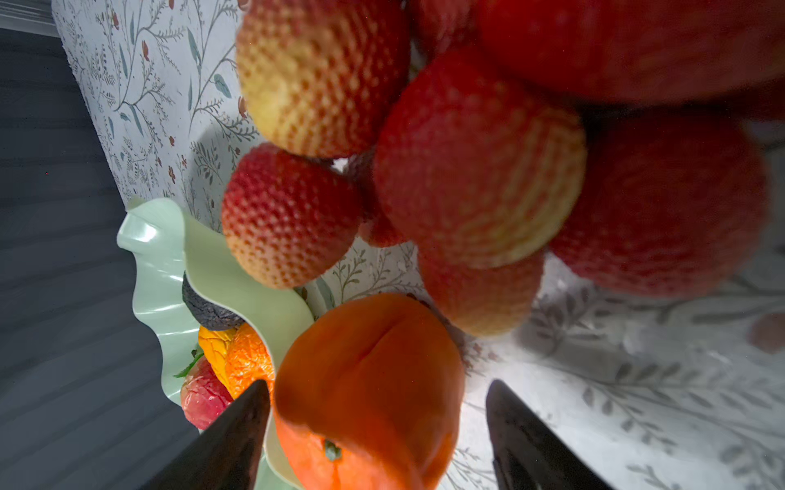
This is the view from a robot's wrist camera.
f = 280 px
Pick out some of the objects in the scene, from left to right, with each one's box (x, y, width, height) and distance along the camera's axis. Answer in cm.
- red fruit: [180, 357, 53, 73], 21.2 cm
- dark avocado: [182, 274, 63, 57], 17.1 cm
- red fruit: [222, 144, 140, 145], 6.3 cm
- red fruit: [236, 0, 174, 158], 4.8 cm
- red fruit: [418, 249, 126, 88], 7.1 cm
- red fruit: [550, 111, 219, 187], 4.4 cm

